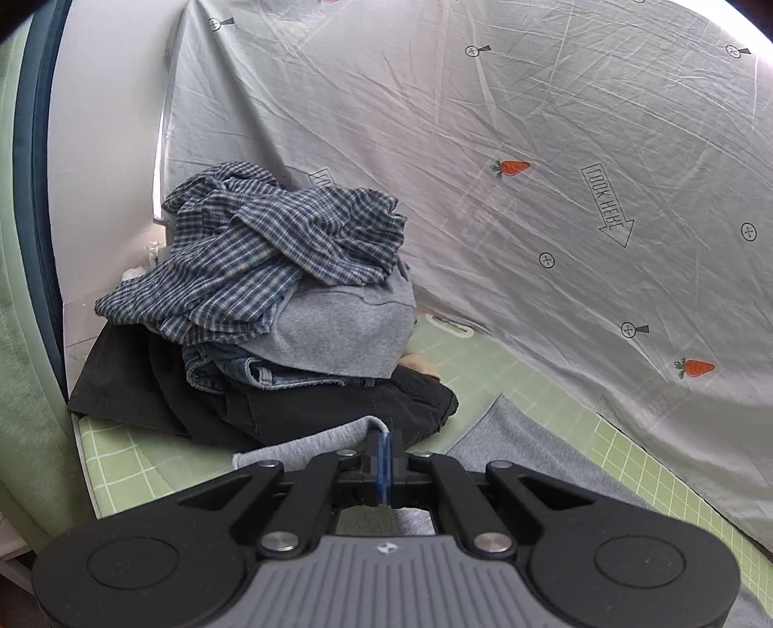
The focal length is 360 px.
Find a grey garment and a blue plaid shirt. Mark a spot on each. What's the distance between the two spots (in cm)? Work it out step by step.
Grey garment: pixel (331, 330), depth ≈ 36.1 cm
Blue plaid shirt: pixel (248, 238), depth ≈ 33.3 cm
Difference in the image plane ≈ 12.4 cm
Depth difference = 36.1 − 33.3 = 2.8 cm
Distance = √(difference in the image plane² + depth difference²) = √(12.4² + 2.8²) = 12.7 cm
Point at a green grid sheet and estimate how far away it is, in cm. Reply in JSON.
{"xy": [133, 467], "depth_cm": 31.8}
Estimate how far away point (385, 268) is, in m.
0.413
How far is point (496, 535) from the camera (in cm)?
6.2
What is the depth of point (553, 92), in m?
0.472
